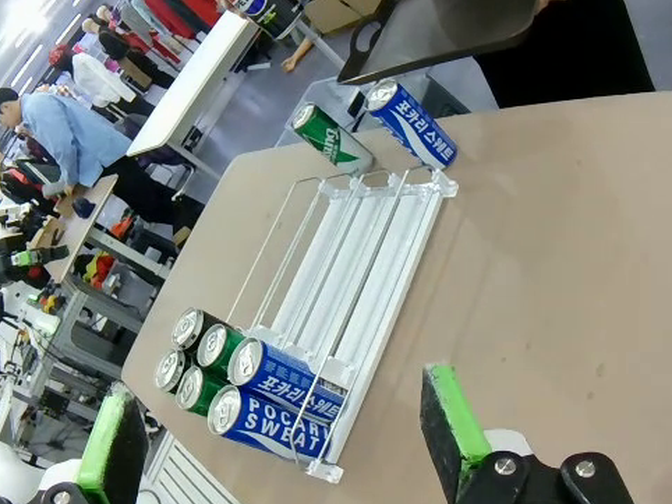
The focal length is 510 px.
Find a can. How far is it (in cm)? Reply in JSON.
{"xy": [392, 104], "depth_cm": 57.9}
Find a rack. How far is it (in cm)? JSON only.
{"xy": [339, 285], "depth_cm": 66.5}
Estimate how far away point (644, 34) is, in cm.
154.1
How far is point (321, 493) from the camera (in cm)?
51.7
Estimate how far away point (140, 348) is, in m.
1.063
